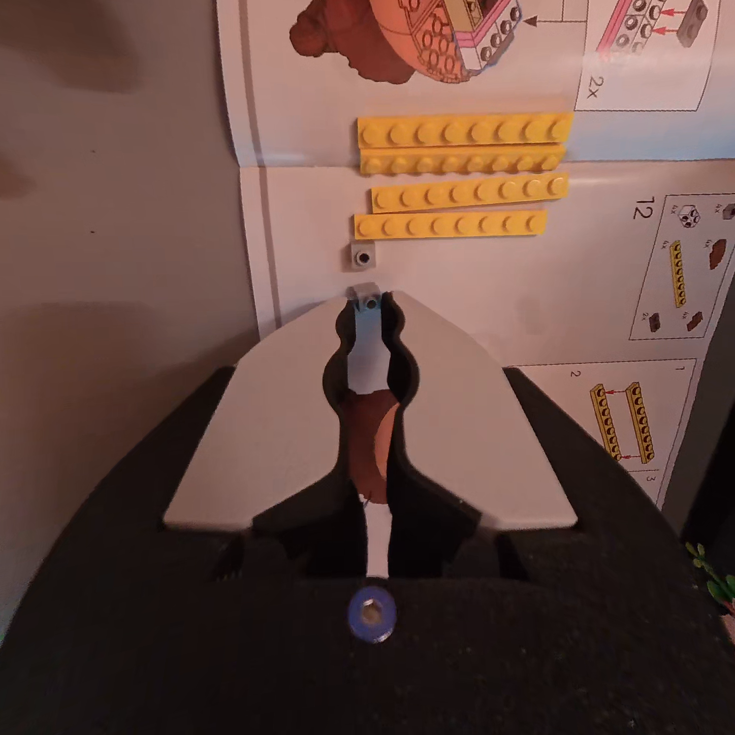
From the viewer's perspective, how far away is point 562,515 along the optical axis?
66 millimetres

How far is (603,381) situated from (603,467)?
11.0 cm

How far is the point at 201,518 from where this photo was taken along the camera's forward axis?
6.7cm

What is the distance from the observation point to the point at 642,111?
0.384 feet

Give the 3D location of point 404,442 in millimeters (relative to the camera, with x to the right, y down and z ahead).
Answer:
(7, 13, 77)

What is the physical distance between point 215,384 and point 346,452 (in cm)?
3.4

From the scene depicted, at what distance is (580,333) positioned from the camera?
0.514 ft

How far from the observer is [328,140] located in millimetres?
121

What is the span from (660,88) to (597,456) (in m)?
0.12

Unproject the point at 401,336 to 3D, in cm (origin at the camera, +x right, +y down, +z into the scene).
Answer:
(0.9, -0.9, 10.3)

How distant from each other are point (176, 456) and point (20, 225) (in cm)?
11.5

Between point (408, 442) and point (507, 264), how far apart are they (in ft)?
0.31

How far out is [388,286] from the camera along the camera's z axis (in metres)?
0.14

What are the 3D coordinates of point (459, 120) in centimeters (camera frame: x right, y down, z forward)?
(2.8, -7.4, 11.5)

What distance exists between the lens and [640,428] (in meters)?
0.18

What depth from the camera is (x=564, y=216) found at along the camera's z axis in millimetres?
136

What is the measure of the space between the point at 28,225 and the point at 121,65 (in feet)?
0.20

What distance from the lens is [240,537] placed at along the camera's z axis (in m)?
0.07
